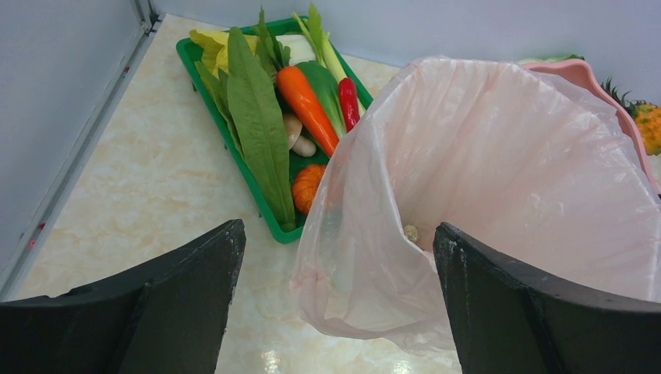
the carrot @ (295, 87) left/right of gripper: left
lens-to-carrot @ (295, 87) distance (cm): 47.6
